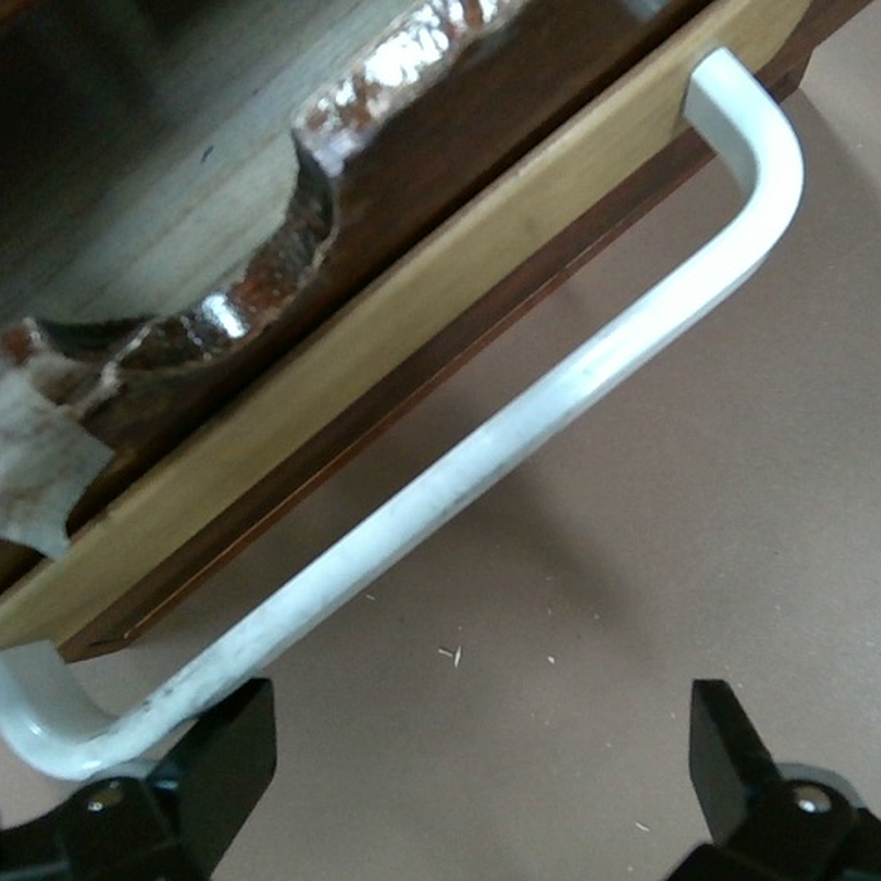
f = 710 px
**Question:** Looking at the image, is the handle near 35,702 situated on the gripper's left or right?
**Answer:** left

